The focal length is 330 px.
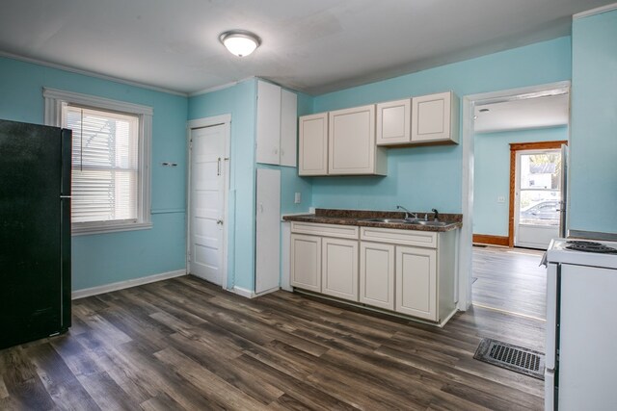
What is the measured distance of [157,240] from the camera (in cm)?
445

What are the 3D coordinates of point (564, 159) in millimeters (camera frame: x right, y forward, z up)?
(3047, 3873, 551)

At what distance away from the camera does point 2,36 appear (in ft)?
9.38

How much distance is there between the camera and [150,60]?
11.1ft

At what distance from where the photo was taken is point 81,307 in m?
3.46

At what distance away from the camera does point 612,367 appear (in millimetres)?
1468

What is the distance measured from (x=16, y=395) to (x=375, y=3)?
345 cm

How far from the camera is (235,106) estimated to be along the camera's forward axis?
405 cm

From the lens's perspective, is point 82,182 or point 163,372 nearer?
point 163,372

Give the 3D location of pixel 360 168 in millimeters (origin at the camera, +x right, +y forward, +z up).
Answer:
(594, 3744, 422)

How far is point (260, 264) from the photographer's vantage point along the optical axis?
154 inches

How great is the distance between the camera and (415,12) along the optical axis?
2418 mm

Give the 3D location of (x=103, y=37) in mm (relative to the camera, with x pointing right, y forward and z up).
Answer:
(-1803, 2863, 1485)

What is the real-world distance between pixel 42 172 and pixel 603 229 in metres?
4.34

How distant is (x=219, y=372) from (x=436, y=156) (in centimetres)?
294

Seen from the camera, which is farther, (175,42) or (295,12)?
(175,42)

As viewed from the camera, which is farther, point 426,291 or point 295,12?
point 426,291

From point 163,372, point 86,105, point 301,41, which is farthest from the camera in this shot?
point 86,105

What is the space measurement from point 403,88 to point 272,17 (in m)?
1.86

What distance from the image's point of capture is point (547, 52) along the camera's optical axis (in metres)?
2.91

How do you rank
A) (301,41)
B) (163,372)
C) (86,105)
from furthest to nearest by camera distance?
(86,105) → (301,41) → (163,372)

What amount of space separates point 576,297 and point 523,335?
160cm

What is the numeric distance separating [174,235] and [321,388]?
3.34 m
